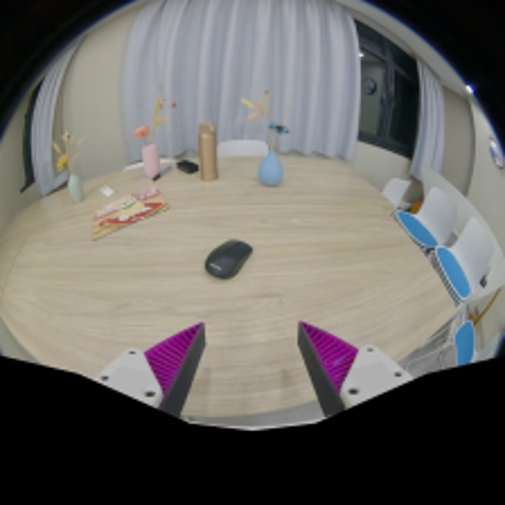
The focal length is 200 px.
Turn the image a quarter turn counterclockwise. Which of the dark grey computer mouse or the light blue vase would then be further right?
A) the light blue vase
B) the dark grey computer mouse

B) the dark grey computer mouse

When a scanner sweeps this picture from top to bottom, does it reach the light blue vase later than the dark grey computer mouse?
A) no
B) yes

A) no

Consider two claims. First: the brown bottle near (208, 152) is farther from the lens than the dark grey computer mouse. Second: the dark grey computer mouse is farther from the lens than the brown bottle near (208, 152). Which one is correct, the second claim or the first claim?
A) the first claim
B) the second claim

A) the first claim

